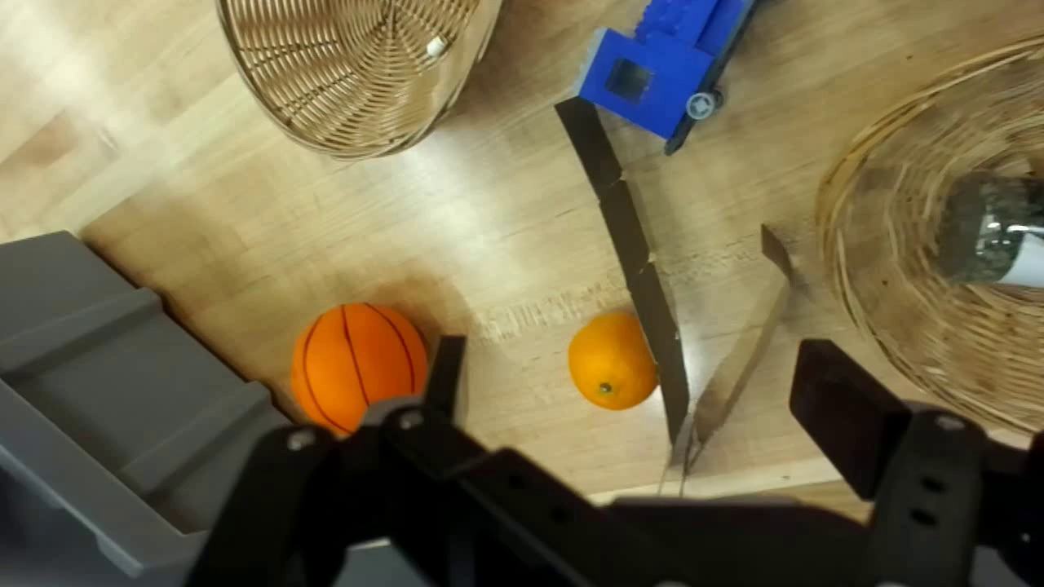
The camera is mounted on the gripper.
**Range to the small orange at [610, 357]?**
~32.9 centimetres

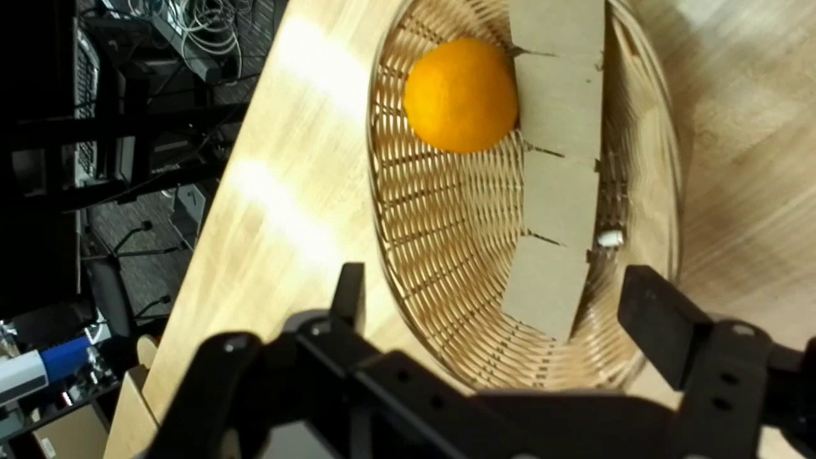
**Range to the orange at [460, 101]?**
~23.2 centimetres

